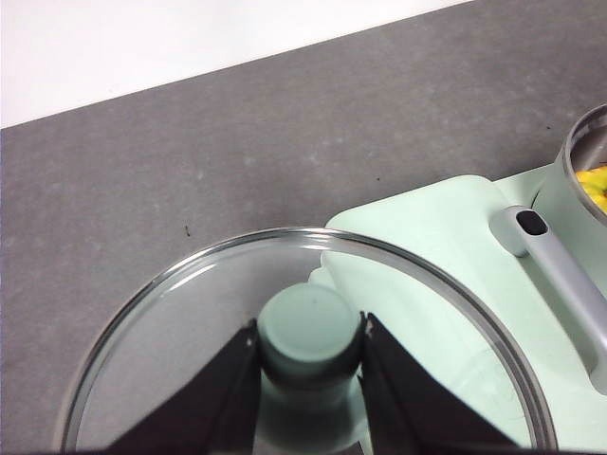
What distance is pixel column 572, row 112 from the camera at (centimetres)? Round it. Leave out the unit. 55
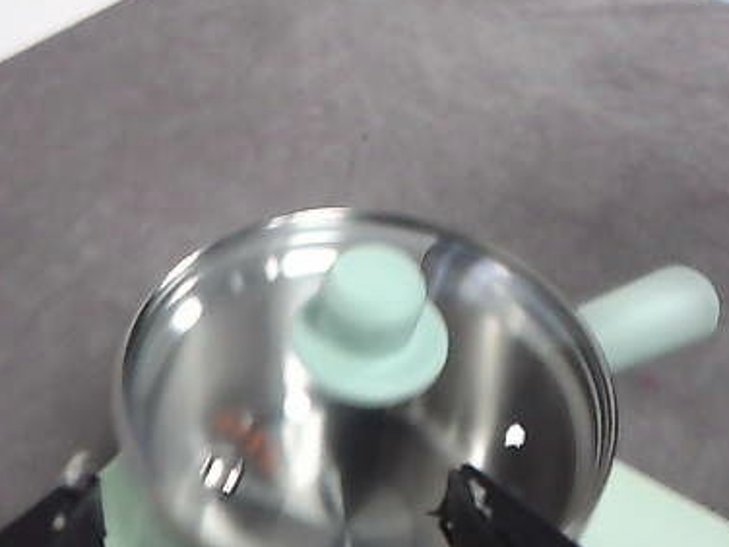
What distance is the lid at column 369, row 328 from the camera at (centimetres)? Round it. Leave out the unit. 26
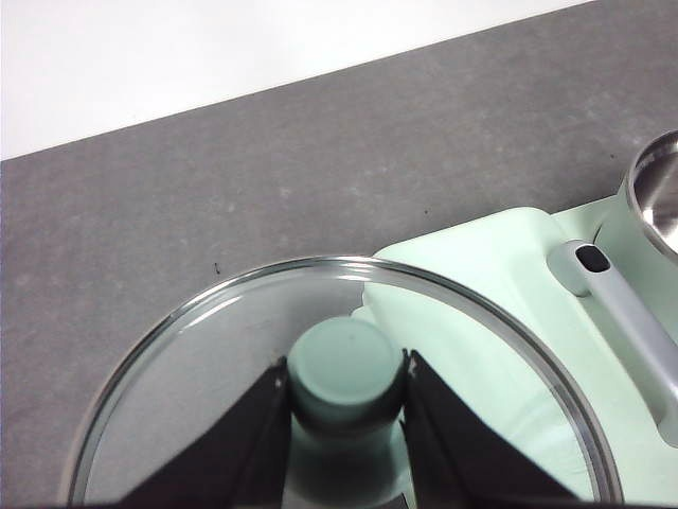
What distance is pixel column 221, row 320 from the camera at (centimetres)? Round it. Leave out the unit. 18
